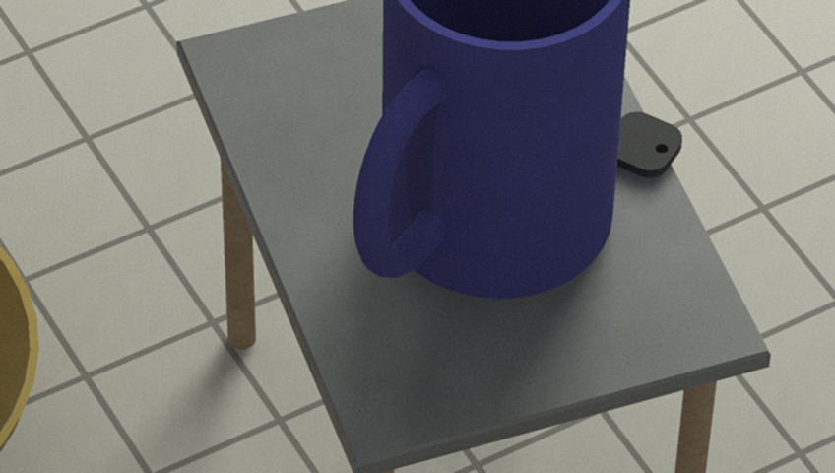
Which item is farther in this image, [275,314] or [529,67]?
[275,314]

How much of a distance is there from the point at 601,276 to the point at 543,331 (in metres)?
0.03

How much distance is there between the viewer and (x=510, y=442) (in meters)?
1.25

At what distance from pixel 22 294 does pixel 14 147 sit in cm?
12.3

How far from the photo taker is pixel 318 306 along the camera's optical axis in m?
1.11

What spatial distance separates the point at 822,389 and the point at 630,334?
178 millimetres

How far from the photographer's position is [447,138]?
1062 mm

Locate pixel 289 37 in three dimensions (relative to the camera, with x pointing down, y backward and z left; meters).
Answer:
(-0.063, -1.179, 0.041)

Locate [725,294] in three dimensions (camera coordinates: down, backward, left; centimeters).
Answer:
(1.7, -111.3, -9.2)

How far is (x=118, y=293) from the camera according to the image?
50.62 inches

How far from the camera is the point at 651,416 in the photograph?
1.25 meters

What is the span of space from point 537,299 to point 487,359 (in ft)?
0.09

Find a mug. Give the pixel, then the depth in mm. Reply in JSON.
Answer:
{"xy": [493, 143], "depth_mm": 1058}

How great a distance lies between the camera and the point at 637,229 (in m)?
1.13

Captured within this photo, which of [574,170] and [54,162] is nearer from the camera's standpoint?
[574,170]

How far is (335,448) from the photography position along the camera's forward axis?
4.079ft

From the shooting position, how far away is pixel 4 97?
4.412 feet

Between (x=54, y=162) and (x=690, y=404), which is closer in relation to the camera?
(x=690, y=404)
